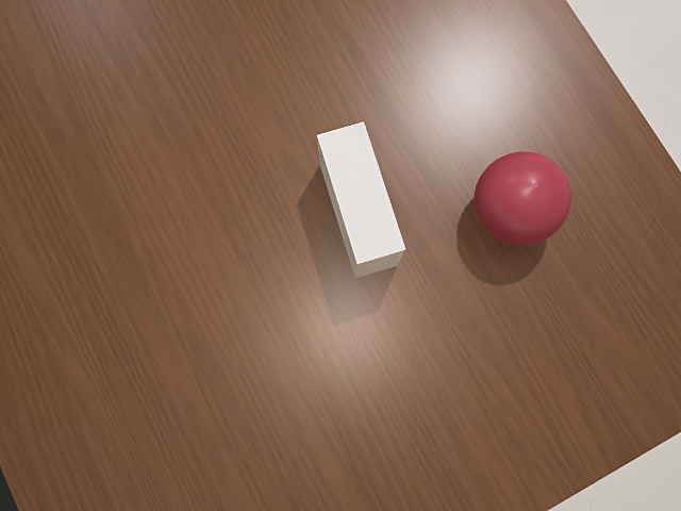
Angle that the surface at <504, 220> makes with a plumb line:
34 degrees
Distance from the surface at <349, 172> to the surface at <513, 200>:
3.6 inches
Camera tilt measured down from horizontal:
79 degrees
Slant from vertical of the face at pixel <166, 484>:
90 degrees
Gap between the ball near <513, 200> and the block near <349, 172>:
2.0 inches
